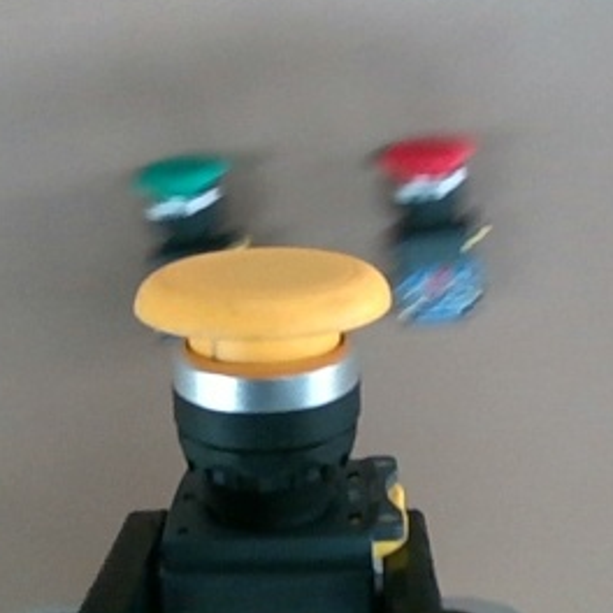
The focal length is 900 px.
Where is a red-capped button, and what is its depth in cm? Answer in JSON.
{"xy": [428, 156], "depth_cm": 38.8}
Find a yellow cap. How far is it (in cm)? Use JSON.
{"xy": [242, 305], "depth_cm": 13.8}
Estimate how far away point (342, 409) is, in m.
0.14
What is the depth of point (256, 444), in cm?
13.7
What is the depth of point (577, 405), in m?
0.44
